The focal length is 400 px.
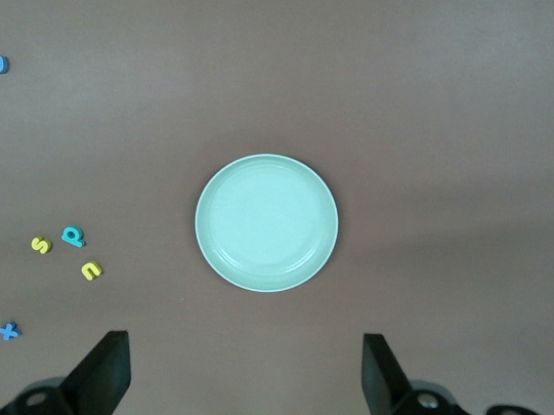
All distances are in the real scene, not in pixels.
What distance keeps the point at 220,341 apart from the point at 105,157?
32.5 centimetres

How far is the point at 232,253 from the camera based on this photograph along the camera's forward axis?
0.580 m

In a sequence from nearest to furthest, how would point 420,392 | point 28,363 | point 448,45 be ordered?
1. point 420,392
2. point 448,45
3. point 28,363

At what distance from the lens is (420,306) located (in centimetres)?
59.7

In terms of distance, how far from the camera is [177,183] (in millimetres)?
564

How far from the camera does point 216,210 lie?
564 millimetres

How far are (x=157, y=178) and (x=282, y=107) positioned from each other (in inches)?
8.01

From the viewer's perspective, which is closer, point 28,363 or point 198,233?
point 198,233

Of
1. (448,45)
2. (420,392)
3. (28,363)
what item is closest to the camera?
(420,392)

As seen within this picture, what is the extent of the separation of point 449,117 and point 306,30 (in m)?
0.225

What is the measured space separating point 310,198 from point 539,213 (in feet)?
1.075

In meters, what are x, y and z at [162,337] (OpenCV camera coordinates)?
(-0.179, 0.202, 0.619)

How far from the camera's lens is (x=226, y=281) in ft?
1.958

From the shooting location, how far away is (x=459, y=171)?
0.552m

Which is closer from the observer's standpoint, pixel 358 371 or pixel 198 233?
pixel 198 233

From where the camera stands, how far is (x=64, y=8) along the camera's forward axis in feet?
1.685

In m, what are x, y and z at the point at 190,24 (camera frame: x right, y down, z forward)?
(-0.114, -0.242, 0.515)

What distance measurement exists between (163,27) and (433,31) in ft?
1.169

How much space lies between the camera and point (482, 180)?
1.819 feet

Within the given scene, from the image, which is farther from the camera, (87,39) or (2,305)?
(2,305)

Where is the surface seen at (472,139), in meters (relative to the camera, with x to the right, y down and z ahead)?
(0.269, -0.093, 0.542)

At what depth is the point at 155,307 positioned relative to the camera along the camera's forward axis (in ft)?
1.996

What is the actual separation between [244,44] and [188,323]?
41.6cm
